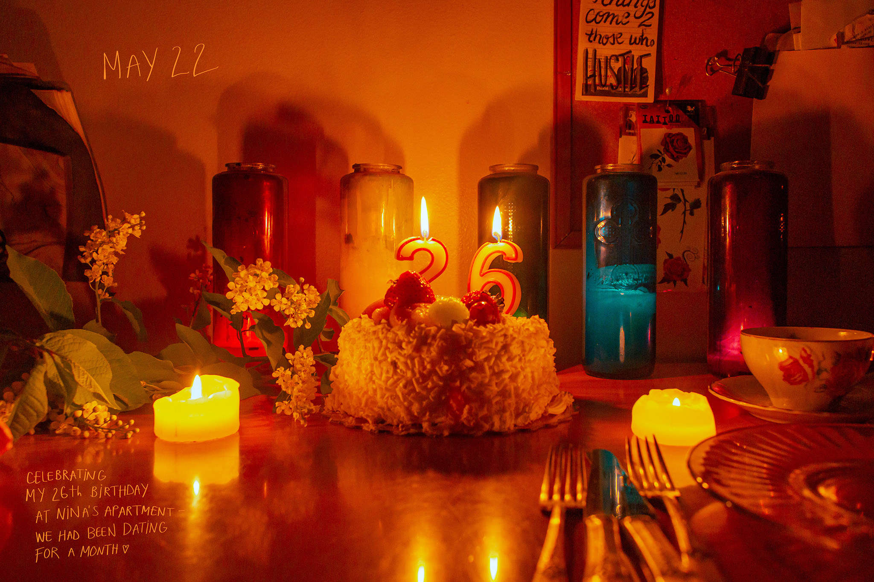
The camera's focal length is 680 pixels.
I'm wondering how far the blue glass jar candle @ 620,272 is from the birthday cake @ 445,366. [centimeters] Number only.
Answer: 26.5
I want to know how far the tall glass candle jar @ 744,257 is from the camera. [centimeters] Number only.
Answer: 70.4
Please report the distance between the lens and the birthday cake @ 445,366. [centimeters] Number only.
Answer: 52.9
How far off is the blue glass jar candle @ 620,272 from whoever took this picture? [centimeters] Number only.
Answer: 70.5
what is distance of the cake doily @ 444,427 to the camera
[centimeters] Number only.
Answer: 53.8
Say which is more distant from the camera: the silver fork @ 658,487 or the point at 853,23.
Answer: point at 853,23
